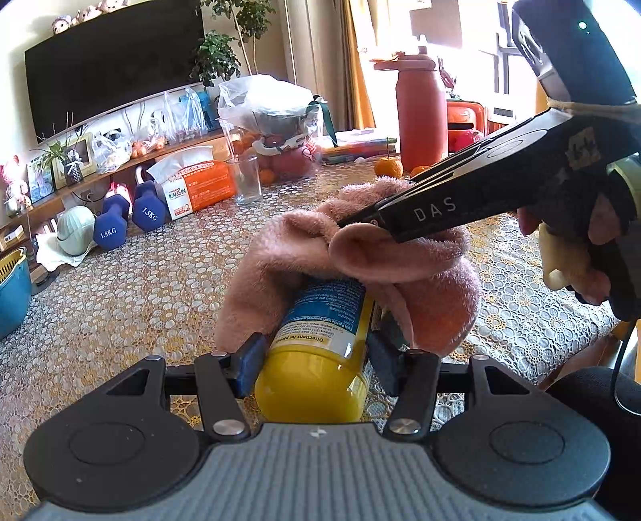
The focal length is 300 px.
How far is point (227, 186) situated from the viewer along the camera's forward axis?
517 mm

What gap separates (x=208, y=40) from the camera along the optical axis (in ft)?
4.10

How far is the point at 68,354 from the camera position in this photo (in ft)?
0.75

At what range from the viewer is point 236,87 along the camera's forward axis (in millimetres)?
450

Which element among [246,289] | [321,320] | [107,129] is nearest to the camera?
[321,320]

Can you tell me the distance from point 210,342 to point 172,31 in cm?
190.9

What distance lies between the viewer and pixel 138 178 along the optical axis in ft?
4.61

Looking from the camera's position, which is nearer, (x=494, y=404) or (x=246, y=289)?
(x=494, y=404)

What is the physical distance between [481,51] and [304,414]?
2.94 meters

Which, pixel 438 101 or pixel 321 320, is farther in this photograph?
pixel 438 101

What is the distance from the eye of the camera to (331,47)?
4.543ft

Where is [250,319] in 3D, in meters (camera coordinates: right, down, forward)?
(-0.036, 0.029, 0.160)

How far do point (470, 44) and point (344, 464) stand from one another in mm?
2678

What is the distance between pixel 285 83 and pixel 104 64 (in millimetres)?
1559

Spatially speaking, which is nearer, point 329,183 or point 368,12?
point 329,183

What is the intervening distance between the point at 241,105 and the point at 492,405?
535 millimetres

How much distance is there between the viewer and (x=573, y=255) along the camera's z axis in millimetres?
113

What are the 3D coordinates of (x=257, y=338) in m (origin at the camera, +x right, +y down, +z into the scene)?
(-0.025, 0.030, 0.121)

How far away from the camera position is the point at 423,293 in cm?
15.0

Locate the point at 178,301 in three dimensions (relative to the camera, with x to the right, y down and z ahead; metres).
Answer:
(-0.147, 0.036, 0.293)

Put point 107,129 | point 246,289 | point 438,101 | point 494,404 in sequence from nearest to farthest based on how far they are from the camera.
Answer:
point 494,404 < point 246,289 < point 438,101 < point 107,129

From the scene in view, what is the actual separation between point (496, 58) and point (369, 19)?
159.2cm

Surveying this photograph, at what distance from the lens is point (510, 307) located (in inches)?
9.12
